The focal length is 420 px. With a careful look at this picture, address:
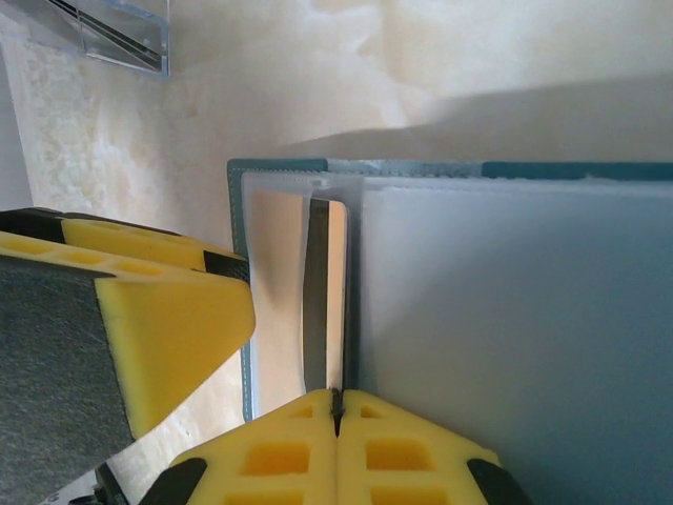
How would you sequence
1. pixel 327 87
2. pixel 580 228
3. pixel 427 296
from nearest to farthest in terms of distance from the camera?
pixel 580 228, pixel 427 296, pixel 327 87

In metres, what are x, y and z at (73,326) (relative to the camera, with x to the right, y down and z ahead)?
(-0.051, 0.013, 0.079)

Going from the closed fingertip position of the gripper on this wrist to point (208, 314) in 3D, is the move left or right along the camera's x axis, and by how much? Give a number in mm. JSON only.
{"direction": "left", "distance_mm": 31}

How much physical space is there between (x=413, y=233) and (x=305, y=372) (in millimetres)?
61

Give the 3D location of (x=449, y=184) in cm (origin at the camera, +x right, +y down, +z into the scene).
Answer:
(2.2, -1.4, 8.0)

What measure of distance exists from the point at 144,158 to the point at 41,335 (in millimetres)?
153

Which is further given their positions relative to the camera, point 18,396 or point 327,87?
point 327,87

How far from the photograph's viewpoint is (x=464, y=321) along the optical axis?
0.08 metres

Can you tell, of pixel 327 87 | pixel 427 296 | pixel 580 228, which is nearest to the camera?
pixel 580 228

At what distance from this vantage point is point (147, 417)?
0.09 metres

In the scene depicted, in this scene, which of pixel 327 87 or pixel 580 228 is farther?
pixel 327 87

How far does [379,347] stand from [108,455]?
0.203 feet

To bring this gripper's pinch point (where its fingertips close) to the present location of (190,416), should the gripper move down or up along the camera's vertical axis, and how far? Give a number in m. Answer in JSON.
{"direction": "down", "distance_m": 0.053}

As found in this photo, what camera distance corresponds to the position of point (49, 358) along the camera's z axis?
0.08 m

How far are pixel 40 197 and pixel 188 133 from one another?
41.2 centimetres

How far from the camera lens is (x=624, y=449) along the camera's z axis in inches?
2.48

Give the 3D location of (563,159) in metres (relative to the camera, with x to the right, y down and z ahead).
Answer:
(0.038, -0.016, 0.069)

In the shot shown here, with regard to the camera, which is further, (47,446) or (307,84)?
(307,84)

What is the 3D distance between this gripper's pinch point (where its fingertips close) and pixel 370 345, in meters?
0.02

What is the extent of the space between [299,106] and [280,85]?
0.42 inches

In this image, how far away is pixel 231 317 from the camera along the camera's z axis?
4.10 inches

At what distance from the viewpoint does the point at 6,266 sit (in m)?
0.07

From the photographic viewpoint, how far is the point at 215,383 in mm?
195

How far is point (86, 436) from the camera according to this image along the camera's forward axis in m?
0.08

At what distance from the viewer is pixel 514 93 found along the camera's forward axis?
0.07 m

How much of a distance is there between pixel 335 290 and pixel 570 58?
0.07m

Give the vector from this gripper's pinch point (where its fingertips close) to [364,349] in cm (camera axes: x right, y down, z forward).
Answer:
(0.6, -1.2, 0.9)
